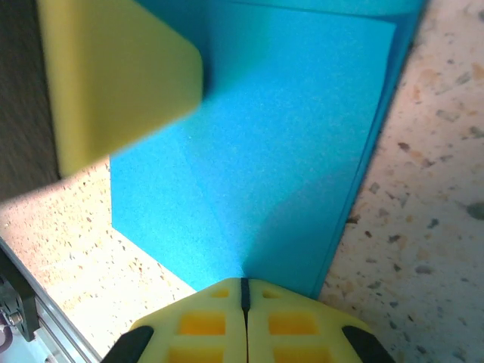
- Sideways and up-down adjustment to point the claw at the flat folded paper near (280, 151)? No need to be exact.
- 1cm right, 5cm up.
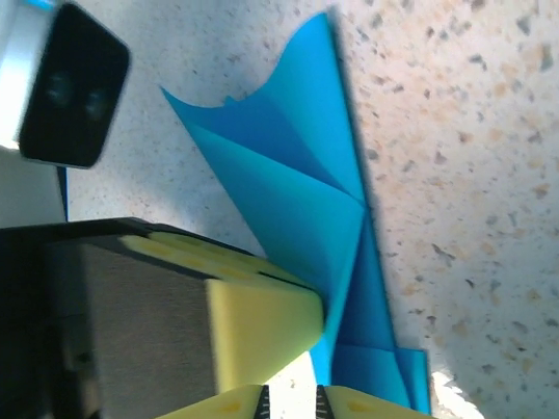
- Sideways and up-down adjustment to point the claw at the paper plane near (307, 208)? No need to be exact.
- 0cm right, 3cm up.
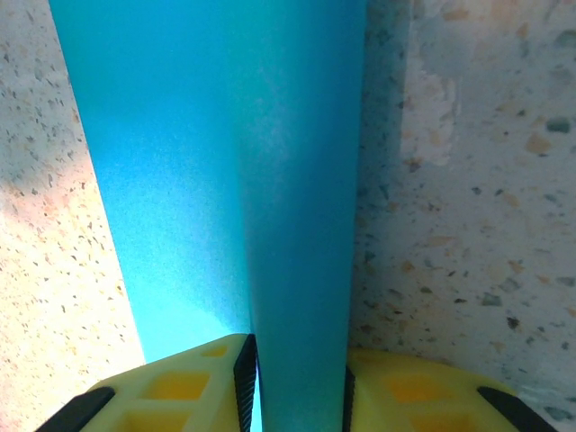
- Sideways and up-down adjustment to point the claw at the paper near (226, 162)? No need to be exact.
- 1cm left, 5cm up.
